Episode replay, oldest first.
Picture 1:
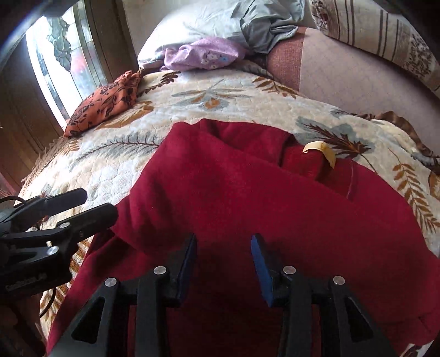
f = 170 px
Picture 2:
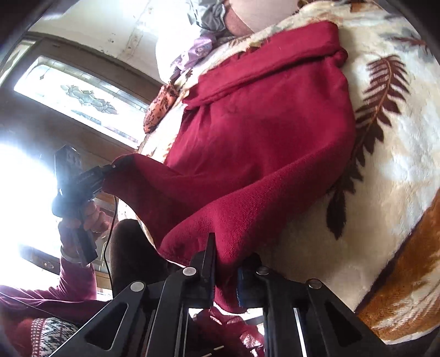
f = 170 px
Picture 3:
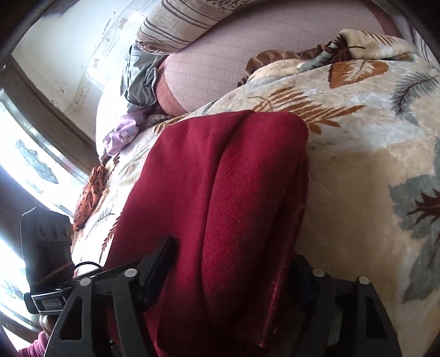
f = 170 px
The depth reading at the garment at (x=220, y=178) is 3.9in.
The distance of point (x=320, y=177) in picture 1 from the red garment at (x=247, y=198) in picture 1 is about 3.2in.
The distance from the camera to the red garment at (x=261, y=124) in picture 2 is 6.8in.
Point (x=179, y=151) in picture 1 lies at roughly 7.0in from the camera.
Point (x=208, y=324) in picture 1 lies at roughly 3.9in from the camera.
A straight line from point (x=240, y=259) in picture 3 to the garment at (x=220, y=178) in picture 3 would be 1.9in long.
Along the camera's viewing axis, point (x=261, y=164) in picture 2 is 6.1in out.
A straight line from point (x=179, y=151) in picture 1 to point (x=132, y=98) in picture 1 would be 12.2in long.
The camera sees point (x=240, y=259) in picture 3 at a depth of 3.2in.
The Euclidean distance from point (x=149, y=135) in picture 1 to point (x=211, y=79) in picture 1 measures 9.1in.
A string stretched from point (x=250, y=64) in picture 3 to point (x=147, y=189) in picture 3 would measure 13.2in.
